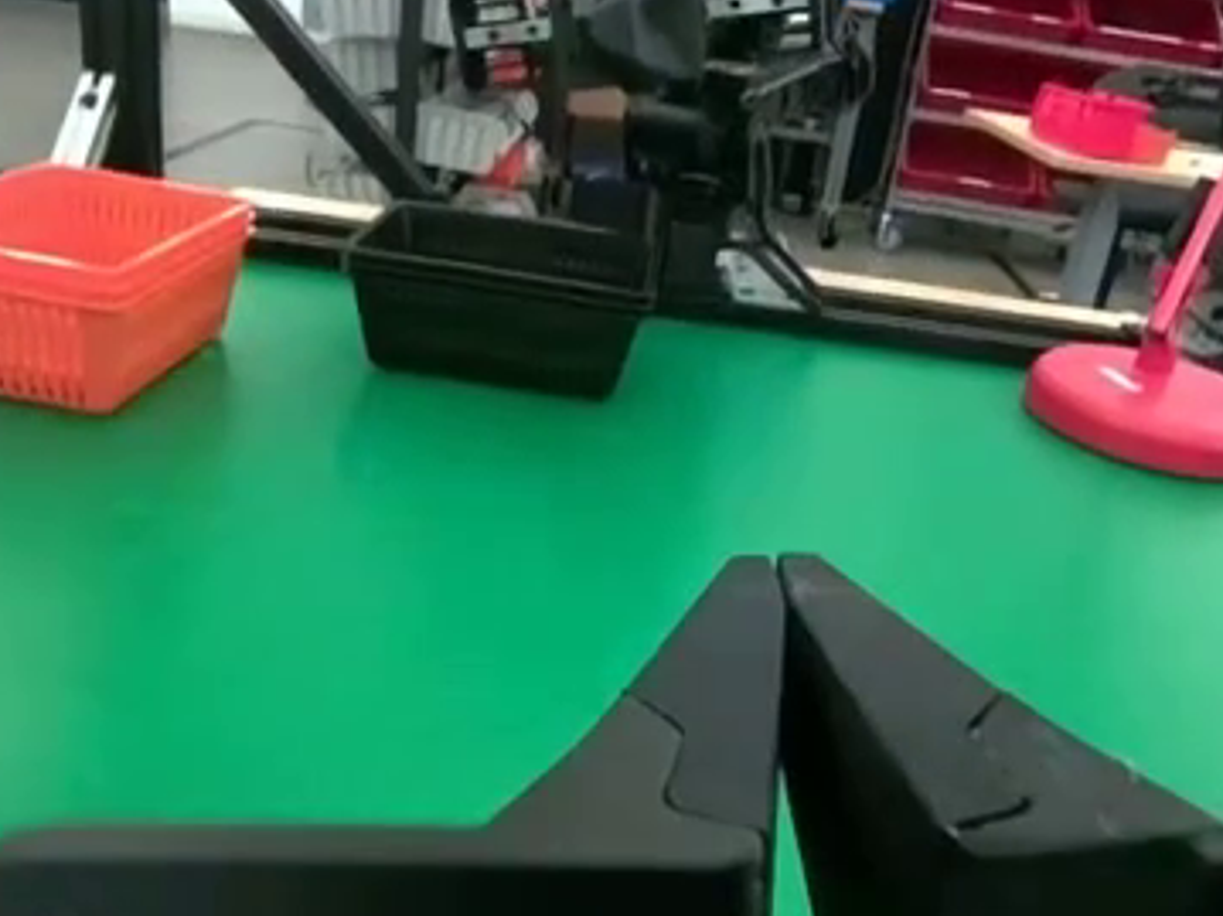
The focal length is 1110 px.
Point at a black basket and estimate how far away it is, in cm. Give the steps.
Position in the image: (502, 301)
Endpoints: (356, 290), (645, 310)
Apparent size = √((645 - 356)² + (310 - 290)²) = 290 px
Physical size ≈ 13.9 cm
Distance = focal length · physical size / apparent size = 1110 · 13.9 / 290 = 53.2 cm
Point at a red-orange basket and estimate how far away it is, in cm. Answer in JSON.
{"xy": [49, 270], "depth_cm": 42.5}
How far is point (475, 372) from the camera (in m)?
0.55
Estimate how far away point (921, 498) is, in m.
0.50
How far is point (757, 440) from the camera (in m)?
0.54
